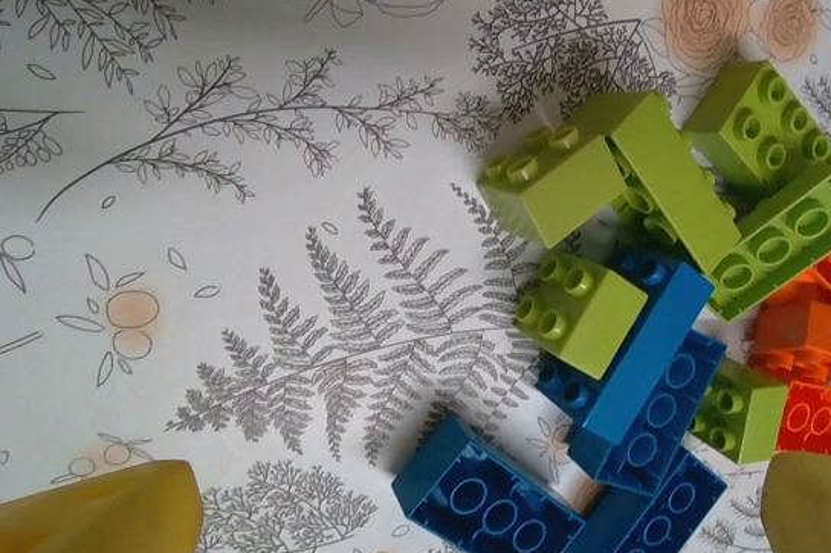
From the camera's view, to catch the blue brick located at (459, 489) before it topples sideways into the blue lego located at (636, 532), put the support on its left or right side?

right

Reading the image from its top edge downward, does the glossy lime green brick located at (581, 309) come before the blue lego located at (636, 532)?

yes

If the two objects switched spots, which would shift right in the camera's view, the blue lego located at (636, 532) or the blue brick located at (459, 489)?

the blue brick

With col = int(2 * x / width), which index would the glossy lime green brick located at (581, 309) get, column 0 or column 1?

column 1

